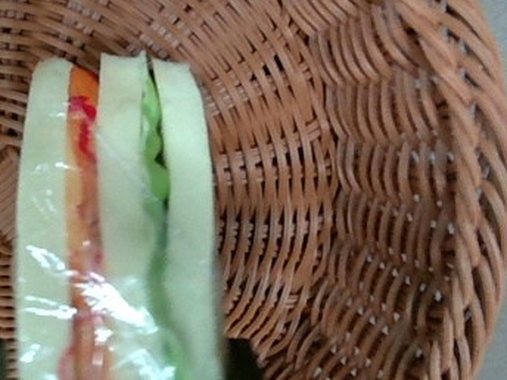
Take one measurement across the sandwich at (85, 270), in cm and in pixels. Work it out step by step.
Real size ≈ 4.9 cm
Endpoints: (14, 270), (215, 270)
Apparent size = 215 − 14 = 201 px
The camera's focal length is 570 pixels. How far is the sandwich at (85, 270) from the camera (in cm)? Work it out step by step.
Distance = focal length × real size ÷ apparent size = 570 × 4.9 ÷ 201 = 13.9 cm
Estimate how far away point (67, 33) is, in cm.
18.1
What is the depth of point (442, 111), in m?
0.14
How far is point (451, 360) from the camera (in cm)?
15.6
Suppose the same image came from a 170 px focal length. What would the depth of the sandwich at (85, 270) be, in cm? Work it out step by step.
Distance = focal length × real size ÷ apparent size = 170 × 4.9 ÷ 201 = 4.1 cm
